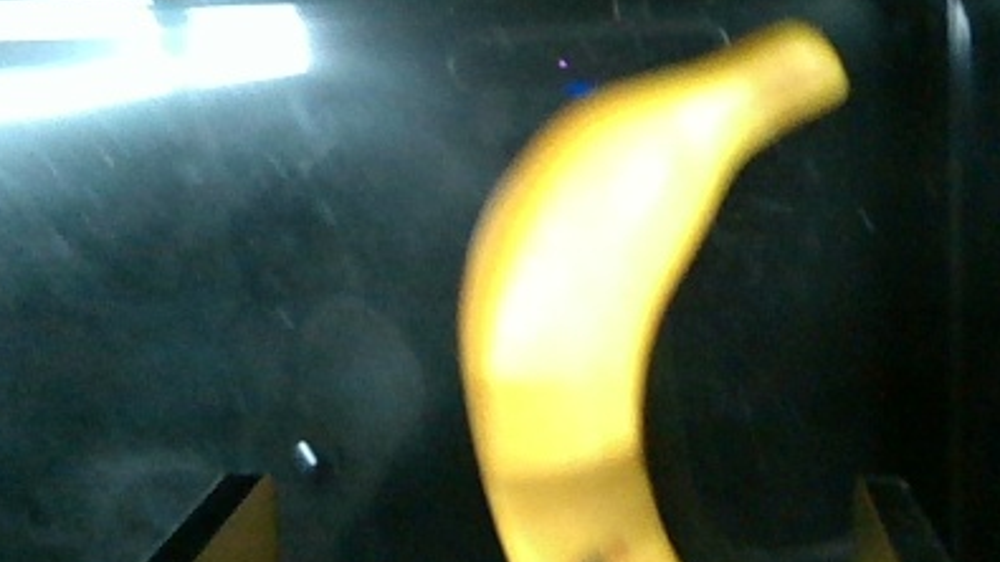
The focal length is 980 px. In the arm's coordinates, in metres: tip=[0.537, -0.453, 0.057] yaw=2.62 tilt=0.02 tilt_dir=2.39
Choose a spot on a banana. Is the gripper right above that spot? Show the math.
Banana: at (581, 403)
Where the gripper would land: (569, 480)
Error right in the image ≈ 0.002 m
Error up in the image ≈ 0.014 m
Image right, in the arm's axes = (cos(yaw), sin(yaw)) = (cos(2.62), sin(2.62)) = (-0.867, 0.498)
Image up, in the arm's axes = (-sin(yaw), cos(yaw)) = (-0.498, -0.867)
Move = error right × image right + error up × image up = 0.002 × (-0.867, 0.498) + 0.014 × (-0.498, -0.867) = (-0.009, -0.011) m
Goal = tip + move = (0.537, -0.453) + (-0.009, -0.011) = (0.528, -0.464) m
Length of the move = √((-0.009)² + (-0.011)²) = 0.014 m
Lined up (within 0.02 m)? 0.014 < 0.02, so yes
